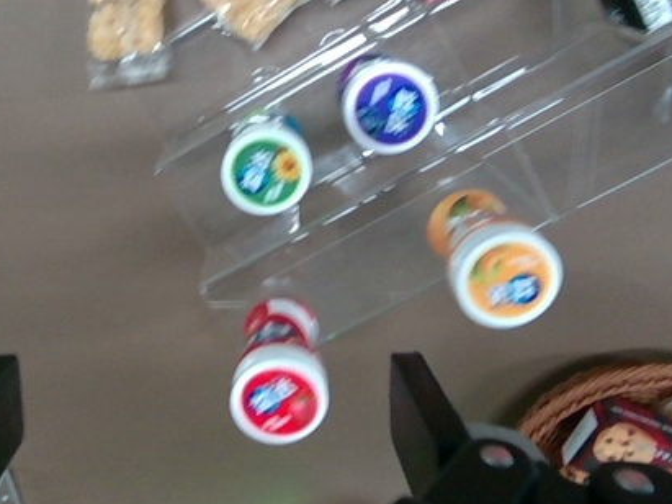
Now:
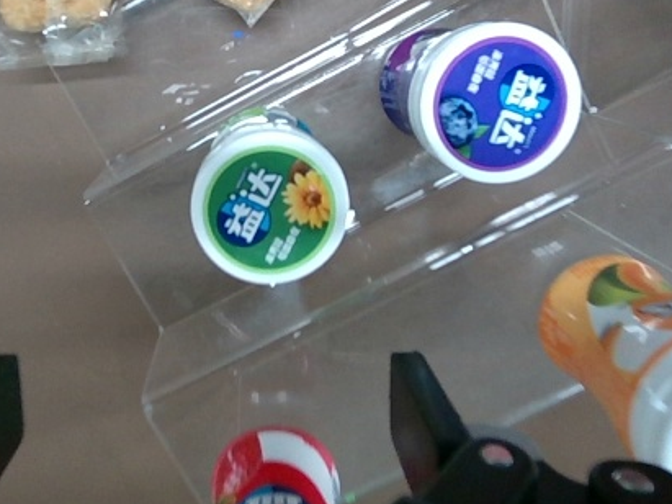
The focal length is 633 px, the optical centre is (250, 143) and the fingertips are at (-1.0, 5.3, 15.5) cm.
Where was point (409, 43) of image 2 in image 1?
[352, 65]
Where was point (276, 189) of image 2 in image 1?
[268, 162]
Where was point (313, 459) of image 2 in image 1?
[301, 312]
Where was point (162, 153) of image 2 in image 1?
[202, 138]
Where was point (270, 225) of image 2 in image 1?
[267, 181]
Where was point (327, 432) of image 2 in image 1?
[311, 300]
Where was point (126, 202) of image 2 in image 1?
[181, 170]
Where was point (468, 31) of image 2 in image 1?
[372, 68]
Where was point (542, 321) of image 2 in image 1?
[428, 229]
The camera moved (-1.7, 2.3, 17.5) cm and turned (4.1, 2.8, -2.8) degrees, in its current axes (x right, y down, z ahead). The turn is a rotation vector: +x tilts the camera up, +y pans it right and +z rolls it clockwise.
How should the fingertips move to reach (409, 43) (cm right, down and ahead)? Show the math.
Match in image 1: (352, 65)
Lens distortion: small
With the camera's turn undone = (352, 65) rotated by (-4.1, -2.8, 2.8) degrees = (323, 115)
Shift in x = 323 - 409 = -86 px
Pixels from centre = 323 - 250 = 73 px
Depth = (focal length · move right - pixels from centre · move ahead) / shift = (633 · (-1.7) - 73 · 17.5) / (-86) = (-1076.1 - 1277.5) / (-86) = -2353.6 / (-86) = 27.4 cm
Right of the camera = (x - centre x) · depth / focal length = (409 - 250) · 27.4 / 633 = 6.9 cm
Down from the camera = (y - centre y) · depth / focal length = (43 - 143) · 27.4 / 633 = -4.3 cm
From the fingertips = (right, down, depth) - fingertips = (6.9, -4.3, 27.4) - (-1.0, 5.3, 15.5) = (7.9, -9.6, 11.9) cm
Between the fingers? no
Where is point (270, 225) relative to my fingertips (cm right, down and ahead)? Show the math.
Match in image 1: (267, 181)
Lens distortion: small
With the camera's turn undone = (267, 181) rotated by (-4.1, -2.8, 2.8) degrees = (233, 227)
Shift in x = 233 - 270 = -37 px
Pixels from centre = 233 - 250 = -17 px
Depth = (focal length · move right - pixels from centre · move ahead) / shift = (633 · (-1.7) - (-17) · 17.5) / (-37) = (-1076.1 - (-297.5)) / (-37) = -778.6 / (-37) = 21.0 cm
Right of the camera = (x - centre x) · depth / focal length = (270 - 250) · 21.0 / 633 = 0.7 cm
Down from the camera = (y - centre y) · depth / focal length = (225 - 143) · 21.0 / 633 = 2.7 cm
From the fingertips = (right, down, depth) - fingertips = (0.7, 2.7, 21.0) - (-1.0, 5.3, 15.5) = (1.7, -2.6, 5.5) cm
Between the fingers? no
